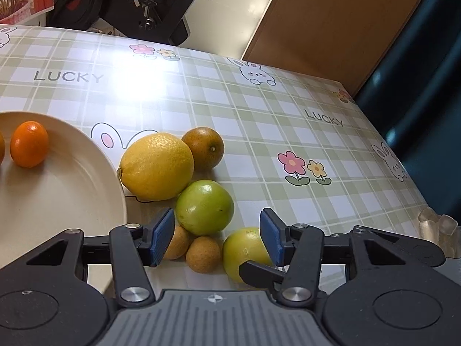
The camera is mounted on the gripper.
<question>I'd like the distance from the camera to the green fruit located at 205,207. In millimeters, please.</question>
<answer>202 mm.</answer>
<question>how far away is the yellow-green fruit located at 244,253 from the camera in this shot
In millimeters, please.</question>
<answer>189 mm.</answer>
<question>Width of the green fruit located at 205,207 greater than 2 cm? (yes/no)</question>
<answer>Yes.</answer>
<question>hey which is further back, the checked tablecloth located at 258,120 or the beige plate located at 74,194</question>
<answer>The checked tablecloth.</answer>
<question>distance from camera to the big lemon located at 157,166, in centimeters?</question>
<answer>20.1 cm.</answer>
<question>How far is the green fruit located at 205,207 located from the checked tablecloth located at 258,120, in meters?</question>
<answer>0.201 m.</answer>
